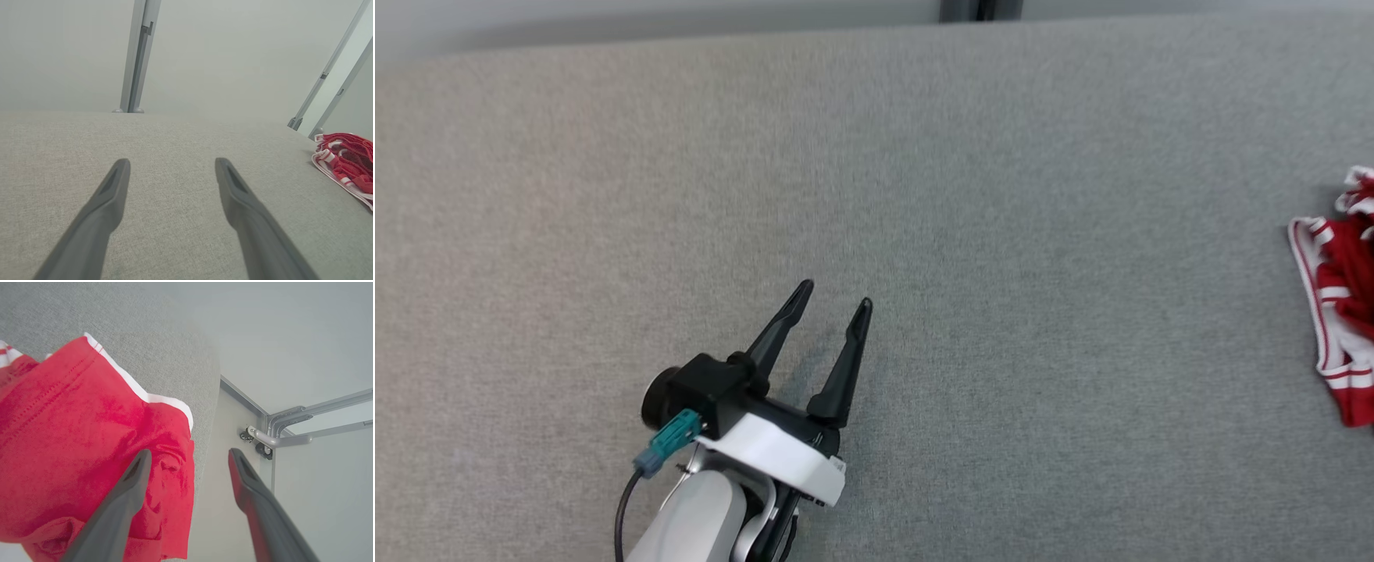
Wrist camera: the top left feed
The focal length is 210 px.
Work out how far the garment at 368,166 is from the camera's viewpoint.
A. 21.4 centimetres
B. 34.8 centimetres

B.

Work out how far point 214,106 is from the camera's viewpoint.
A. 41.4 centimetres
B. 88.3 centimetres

B.

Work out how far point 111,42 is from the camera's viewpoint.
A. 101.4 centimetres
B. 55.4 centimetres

B.

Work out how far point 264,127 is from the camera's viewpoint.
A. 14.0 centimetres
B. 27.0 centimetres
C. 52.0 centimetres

C.

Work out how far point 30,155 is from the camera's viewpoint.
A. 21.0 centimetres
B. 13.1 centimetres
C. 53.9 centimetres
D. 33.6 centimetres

A.

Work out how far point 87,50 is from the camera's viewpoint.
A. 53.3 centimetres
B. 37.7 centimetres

A.

